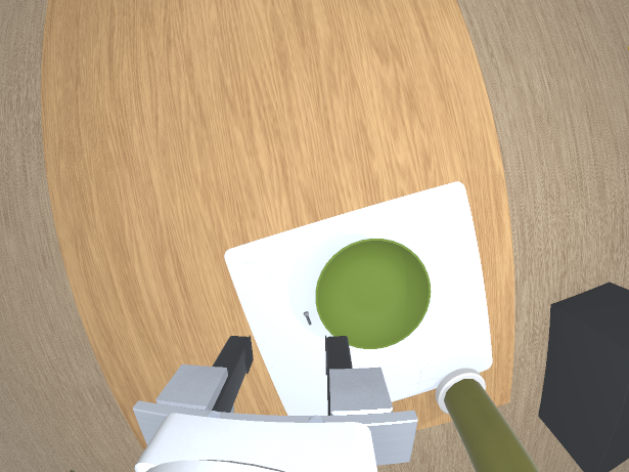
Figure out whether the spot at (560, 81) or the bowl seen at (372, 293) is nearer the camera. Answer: The bowl seen at (372, 293).
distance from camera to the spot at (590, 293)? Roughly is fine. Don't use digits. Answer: Forty-three inches.
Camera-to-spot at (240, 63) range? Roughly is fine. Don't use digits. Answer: Seventeen inches.
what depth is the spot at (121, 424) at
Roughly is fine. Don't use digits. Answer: Fifty-three inches.
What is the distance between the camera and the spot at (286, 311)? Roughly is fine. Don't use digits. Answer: Eighteen inches.
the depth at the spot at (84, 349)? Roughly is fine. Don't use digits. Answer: Fifty-one inches.
